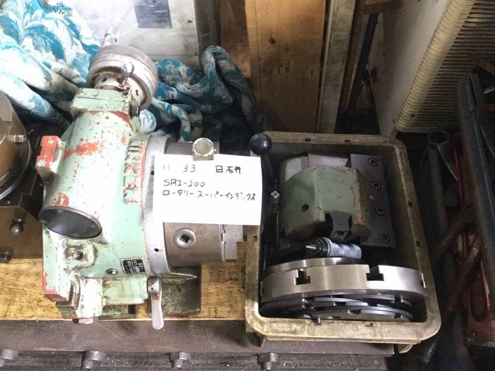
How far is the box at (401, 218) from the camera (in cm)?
77.4
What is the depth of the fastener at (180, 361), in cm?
74.4
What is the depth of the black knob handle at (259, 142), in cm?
72.5
